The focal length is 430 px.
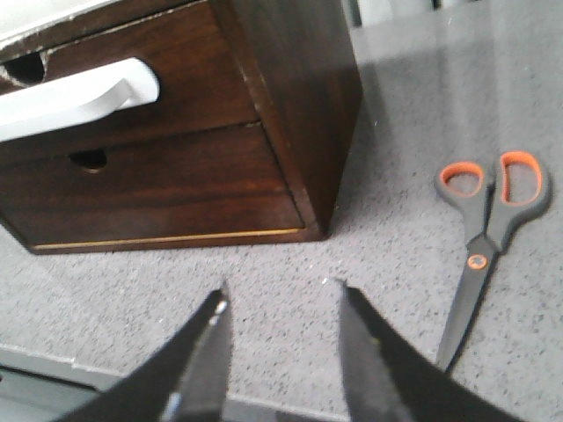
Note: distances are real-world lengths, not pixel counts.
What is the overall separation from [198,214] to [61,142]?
121 mm

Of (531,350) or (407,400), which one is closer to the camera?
(407,400)

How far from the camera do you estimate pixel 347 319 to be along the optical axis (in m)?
0.096

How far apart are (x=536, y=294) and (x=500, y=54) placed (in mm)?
329

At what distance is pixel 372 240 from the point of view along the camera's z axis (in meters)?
0.332

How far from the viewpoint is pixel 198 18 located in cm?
24.5

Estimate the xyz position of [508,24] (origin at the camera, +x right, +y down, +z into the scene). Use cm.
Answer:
(28.2, -21.7, 53.6)

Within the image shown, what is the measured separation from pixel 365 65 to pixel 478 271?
0.382 metres

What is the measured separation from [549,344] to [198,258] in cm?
26.2

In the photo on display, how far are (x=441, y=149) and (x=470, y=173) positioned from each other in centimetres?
4.6

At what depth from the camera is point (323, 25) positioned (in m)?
0.382

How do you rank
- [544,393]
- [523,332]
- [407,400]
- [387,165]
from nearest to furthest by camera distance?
[407,400] < [544,393] < [523,332] < [387,165]

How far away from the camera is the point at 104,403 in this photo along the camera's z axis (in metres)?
0.067

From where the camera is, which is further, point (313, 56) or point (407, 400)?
point (313, 56)

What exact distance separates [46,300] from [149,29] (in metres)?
0.277

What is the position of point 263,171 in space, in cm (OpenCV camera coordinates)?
(-1.1, -2.1, 31.0)

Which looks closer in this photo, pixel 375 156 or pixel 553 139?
pixel 553 139

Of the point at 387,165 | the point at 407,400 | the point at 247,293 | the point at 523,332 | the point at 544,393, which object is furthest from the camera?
the point at 387,165

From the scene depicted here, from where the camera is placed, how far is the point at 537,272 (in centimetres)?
26.7

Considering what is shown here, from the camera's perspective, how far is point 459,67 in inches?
19.43

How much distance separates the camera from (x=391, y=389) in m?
0.069

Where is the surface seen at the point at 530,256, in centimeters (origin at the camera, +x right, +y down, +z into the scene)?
(16.0, 3.5, 27.7)

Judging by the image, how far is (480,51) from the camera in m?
0.506
